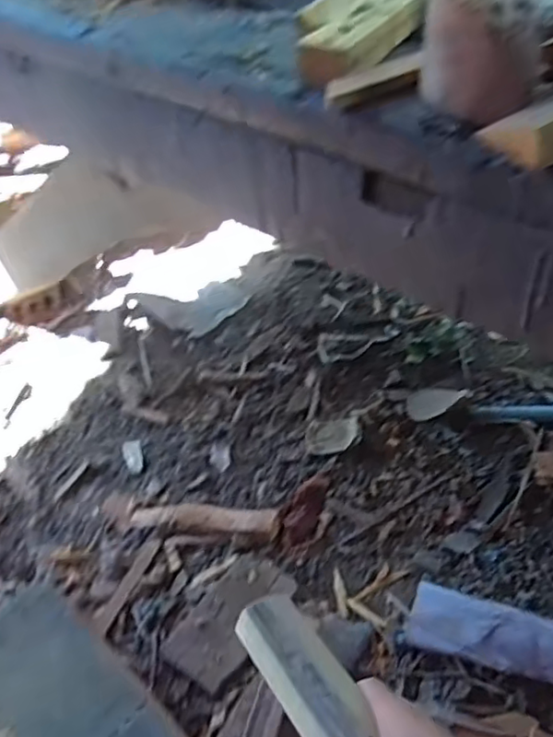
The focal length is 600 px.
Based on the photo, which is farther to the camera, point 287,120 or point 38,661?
point 38,661

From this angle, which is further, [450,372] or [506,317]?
[450,372]

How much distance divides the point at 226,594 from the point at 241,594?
0.77 inches

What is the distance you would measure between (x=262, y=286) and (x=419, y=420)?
20.58 inches

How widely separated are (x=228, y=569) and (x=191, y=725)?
0.189 m

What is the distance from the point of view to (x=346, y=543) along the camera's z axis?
853 millimetres

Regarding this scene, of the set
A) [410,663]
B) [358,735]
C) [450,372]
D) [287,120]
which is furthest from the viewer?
[450,372]

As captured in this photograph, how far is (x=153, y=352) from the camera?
117.5cm

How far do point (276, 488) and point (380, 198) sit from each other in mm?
561

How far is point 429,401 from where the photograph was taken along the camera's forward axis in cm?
100.7

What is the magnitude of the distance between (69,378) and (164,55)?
27.94 inches

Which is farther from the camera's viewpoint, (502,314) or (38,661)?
(38,661)

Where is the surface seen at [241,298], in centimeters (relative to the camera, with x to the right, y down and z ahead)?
(-7.4, -15.3, 132.4)

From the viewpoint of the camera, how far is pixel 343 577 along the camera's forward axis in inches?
32.07

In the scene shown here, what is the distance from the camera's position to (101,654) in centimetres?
63.1

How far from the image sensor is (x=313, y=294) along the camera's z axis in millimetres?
1303

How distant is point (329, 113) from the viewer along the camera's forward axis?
45.5cm

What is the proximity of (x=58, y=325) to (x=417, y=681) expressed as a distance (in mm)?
975

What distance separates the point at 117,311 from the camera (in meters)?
1.251

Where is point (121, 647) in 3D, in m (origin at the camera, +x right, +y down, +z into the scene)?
(-0.190, 0.344, 0.764)

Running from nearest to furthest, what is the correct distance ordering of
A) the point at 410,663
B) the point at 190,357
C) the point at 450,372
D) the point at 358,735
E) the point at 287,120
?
1. the point at 358,735
2. the point at 287,120
3. the point at 410,663
4. the point at 450,372
5. the point at 190,357

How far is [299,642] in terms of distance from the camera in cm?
46.4

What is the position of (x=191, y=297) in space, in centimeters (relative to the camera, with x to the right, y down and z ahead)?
(-17.7, -15.1, 129.7)
